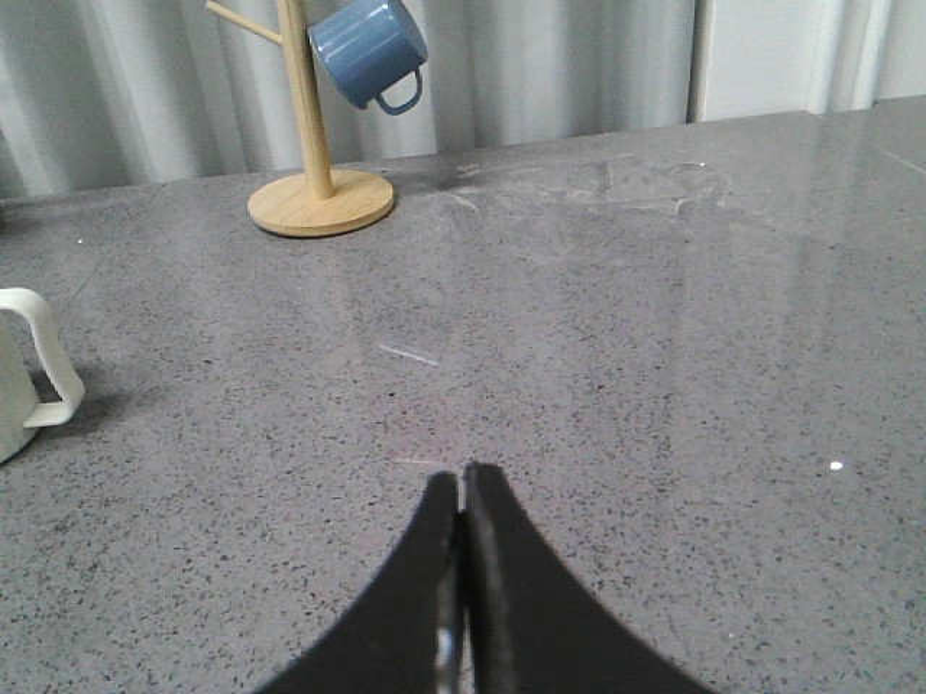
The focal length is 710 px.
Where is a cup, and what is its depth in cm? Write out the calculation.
Location: (368, 44)
Opposite edges: (334, 83), (418, 32)
Size in pixels = sqrt((418 - 334)^2 + (83 - 32)^2) = 98 px
Real size ≈ 7.7 cm
Distance from the camera = focal length * real size / size in pixels = 710 * 7.7 / 98 = 55.8 cm
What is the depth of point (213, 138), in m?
0.73
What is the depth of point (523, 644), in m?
0.07
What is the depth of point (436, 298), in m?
0.48
